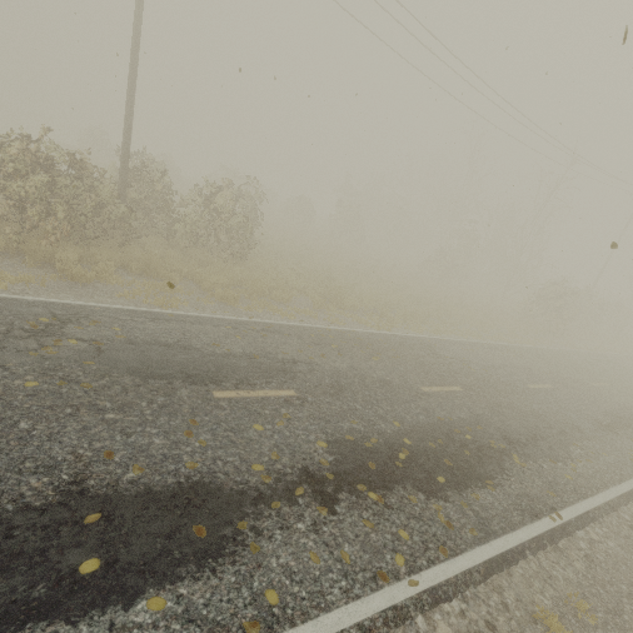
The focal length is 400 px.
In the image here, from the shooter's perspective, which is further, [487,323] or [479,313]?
[479,313]

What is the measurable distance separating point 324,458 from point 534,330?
69.8 feet

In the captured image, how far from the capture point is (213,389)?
6.34 metres

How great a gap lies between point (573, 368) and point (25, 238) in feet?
64.0

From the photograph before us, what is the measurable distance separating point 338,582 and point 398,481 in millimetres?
2066

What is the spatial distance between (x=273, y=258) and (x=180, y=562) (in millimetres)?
16467

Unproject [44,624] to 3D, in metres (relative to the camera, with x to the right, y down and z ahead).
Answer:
(-1.98, 2.25, 2.77)

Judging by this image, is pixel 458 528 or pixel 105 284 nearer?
pixel 458 528

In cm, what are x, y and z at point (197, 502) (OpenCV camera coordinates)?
(-129, 201, 418)

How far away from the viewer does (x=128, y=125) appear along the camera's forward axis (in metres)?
13.8

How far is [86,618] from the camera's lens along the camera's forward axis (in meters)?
2.89

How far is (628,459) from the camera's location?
9209 mm

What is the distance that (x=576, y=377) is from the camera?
596 inches

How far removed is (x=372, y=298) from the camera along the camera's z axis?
16.2m

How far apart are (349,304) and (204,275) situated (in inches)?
211

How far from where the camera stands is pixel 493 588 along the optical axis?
14.8 ft

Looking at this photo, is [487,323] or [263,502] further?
[487,323]

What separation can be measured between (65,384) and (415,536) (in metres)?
4.96

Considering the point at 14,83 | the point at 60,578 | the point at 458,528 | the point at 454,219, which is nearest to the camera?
the point at 60,578

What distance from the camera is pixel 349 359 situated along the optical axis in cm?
947

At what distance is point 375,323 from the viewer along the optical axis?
14405 mm

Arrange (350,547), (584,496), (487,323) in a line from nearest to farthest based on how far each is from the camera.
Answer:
(350,547), (584,496), (487,323)
